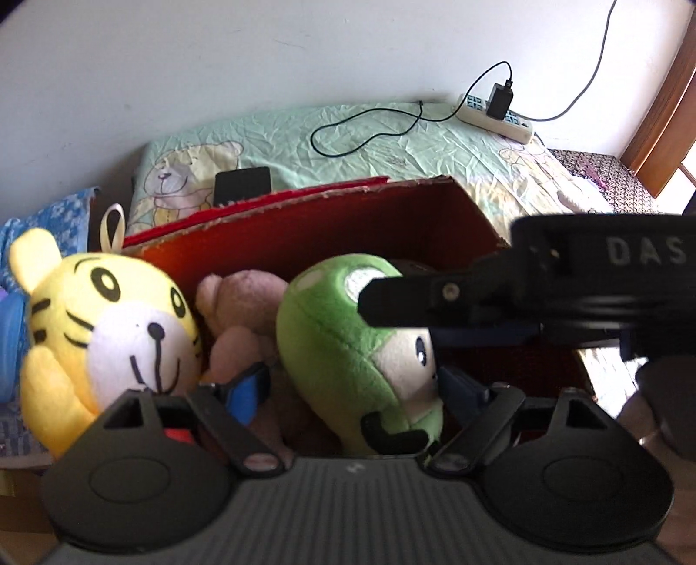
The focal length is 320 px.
How long would a straight line from point (x=589, y=68) to point (x=522, y=64) be, in centimeters? Digits only.
29.8
How far is point (x=527, y=69) from where the picture was taken, in centimeters? Digits only.
56.4
Tell me if point (x=129, y=129) is beyond 80 cm from the camera.
No
